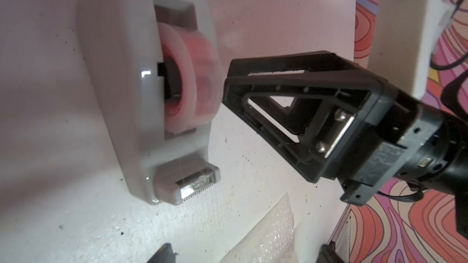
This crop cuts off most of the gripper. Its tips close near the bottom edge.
Q: Need the left-right offset of the tape roll at (186,45) wrt the fingertips. Tell me briefly.
A: 25 mm left, approximately.
Q: What advance is still needed to bring the fingertips level with the tape roll at (186,45)? Tell me briefly.
A: 34 mm along the approach axis.
